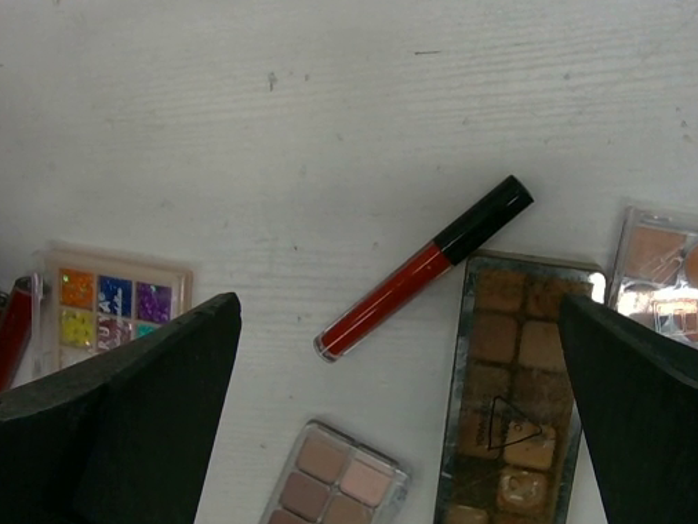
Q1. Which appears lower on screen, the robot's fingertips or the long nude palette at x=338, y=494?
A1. the long nude palette at x=338, y=494

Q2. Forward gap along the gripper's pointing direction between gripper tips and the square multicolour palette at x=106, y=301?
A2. 5.5 cm

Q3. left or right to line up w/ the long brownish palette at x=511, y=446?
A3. right

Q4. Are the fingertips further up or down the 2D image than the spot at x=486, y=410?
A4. up

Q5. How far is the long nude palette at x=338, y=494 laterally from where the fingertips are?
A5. left: 2.6 cm

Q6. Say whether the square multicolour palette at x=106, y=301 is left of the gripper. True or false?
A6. true

